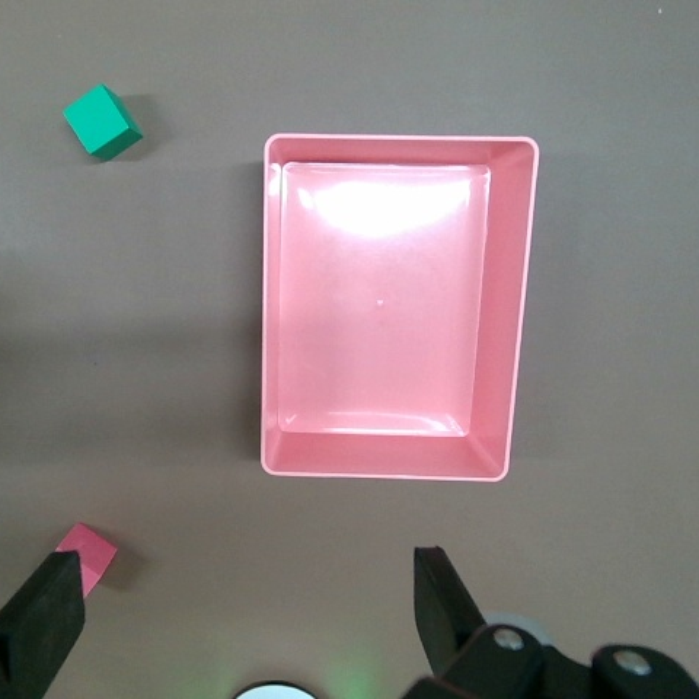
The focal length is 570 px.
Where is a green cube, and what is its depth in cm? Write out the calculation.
Pixel: (99, 121)
Edge pixels: (79, 139), (125, 108)
Size in pixels = √((125 − 79)² + (139 − 108)²) = 55 px
Real size ≈ 5.5 cm
Distance from the camera = focal length × real size / size in pixels = 570 × 5.5 / 55 = 57.0 cm
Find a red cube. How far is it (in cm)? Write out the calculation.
Pixel: (91, 555)
Edge pixels: (61, 542), (103, 573)
Size in pixels = √((103 − 61)² + (573 − 542)²) = 52 px
Real size ≈ 6.3 cm
Distance from the camera = focal length × real size / size in pixels = 570 × 6.3 / 52 = 69.1 cm
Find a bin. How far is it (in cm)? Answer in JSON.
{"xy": [399, 140], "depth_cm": 49.8}
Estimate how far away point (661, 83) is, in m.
0.56
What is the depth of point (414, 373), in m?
0.64
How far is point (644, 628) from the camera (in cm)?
69.2
